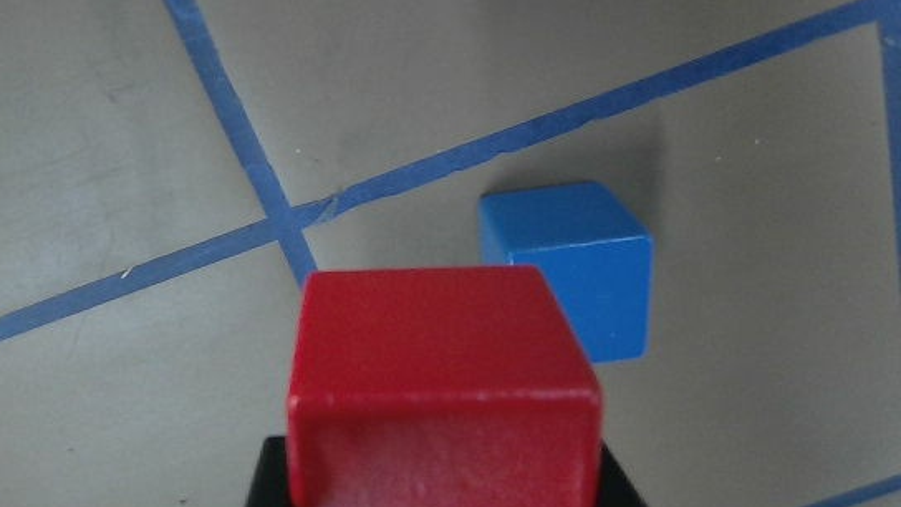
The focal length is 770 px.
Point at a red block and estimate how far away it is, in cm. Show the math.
Pixel: (443, 439)
Edge pixels: (289, 431), (598, 431)
Size in the image = 598 − 289 = 309 px
Physical size ≈ 4.8 cm
Depth = focal length × physical size / size in the image = 770 × 4.8 / 309 = 12.0 cm
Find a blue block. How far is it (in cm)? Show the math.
Pixel: (572, 231)
Edge pixels: (510, 192), (646, 318)
Size in the image = √((646 − 510)² + (318 − 192)²) = 185 px
Physical size ≈ 6.6 cm
Depth = focal length × physical size / size in the image = 770 × 6.6 / 185 = 27.5 cm
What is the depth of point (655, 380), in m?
0.336
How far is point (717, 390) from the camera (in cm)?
34.1
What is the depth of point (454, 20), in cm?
26.9
